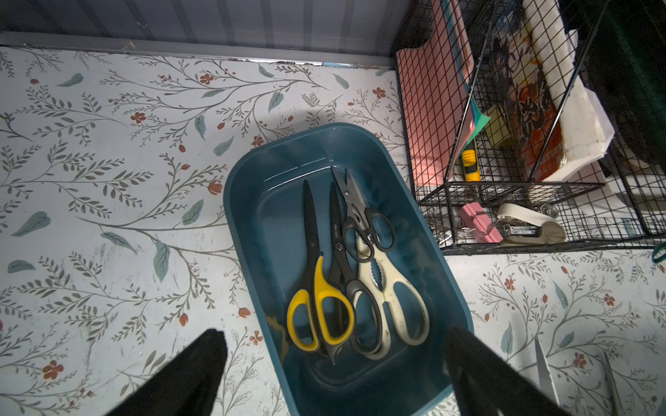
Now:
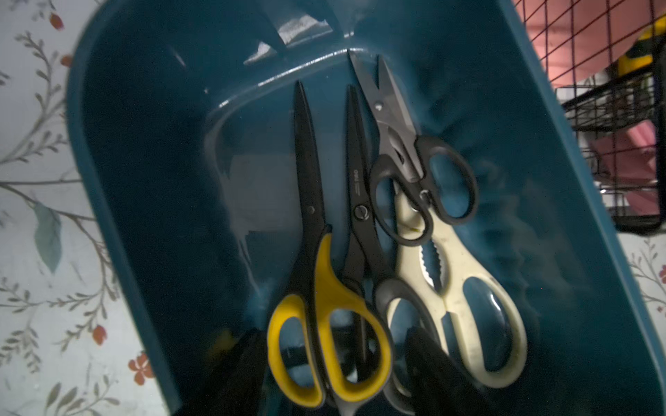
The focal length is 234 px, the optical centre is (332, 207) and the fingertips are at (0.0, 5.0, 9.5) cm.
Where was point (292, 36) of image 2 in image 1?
[305, 161]
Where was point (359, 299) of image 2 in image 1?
[338, 290]
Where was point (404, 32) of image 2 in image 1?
[357, 160]
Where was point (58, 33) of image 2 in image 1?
[182, 154]
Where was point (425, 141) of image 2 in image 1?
[369, 210]
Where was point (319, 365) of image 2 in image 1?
[316, 327]
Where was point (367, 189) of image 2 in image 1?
[341, 234]
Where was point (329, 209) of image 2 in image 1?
[321, 245]
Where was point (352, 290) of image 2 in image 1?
[334, 286]
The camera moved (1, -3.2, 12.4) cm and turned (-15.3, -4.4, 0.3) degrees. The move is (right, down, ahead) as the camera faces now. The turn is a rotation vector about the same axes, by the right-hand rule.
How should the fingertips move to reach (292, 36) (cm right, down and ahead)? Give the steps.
Match in image 1: (305, 161)
Lens distortion: small
With the camera's turn undone = (305, 161) rotated by (15.3, 4.4, -0.3) degrees = (321, 91)
Parallax in y = 91 - 36 = 55 px
Pixels from centre = 91 - 207 = -116 px
Depth = (focal length * move down - pixels from centre * move ahead) / parallax = (234 * (-3.2) - (-116) * 12.4) / 55 = (-748.8 - (-1438.4)) / 55 = 689.6 / 55 = 12.5 cm
Right of the camera ~ -2.2 cm
Down from the camera ~ -8.5 cm
Offset = (right, down, depth) - fingertips = (-2.2, -8.5, 12.5) - (0.0, 5.0, 9.5) = (-2.2, -13.5, 3.0) cm
Is that point where the fingertips would close? no
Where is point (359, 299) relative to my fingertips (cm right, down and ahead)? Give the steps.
Match in image 1: (338, 290)
Lens distortion: small
With the camera's turn undone = (338, 290) rotated by (15.3, 4.4, -0.3) degrees = (356, 224)
Parallax in y = 224 - 299 = -75 px
Pixels from centre = 224 - 207 = 17 px
Depth = (focal length * move down - pixels from centre * move ahead) / parallax = (234 * (-3.2) - 17 * 12.4) / (-75) = (-748.8 - 210.8) / (-75) = -959.6 / (-75) = 12.8 cm
Right of the camera ~ 1.5 cm
Down from the camera ~ 4.7 cm
Offset = (right, down, depth) - fingertips = (1.5, 4.7, 12.8) - (0.0, 5.0, 9.5) = (1.5, -0.3, 3.3) cm
Is that point where the fingertips would close? no
